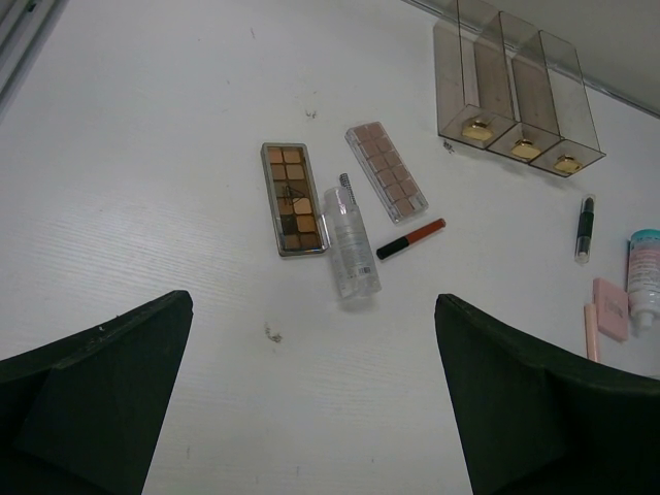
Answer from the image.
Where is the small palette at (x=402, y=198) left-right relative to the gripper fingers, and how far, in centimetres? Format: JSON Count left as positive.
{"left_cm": -9.5}
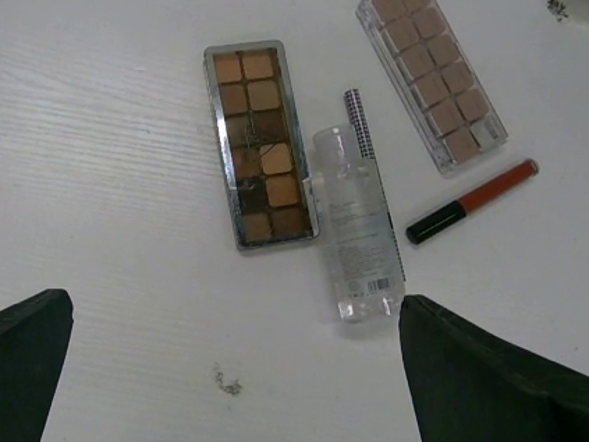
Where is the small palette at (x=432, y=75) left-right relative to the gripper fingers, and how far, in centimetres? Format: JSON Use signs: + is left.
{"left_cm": -12.4}
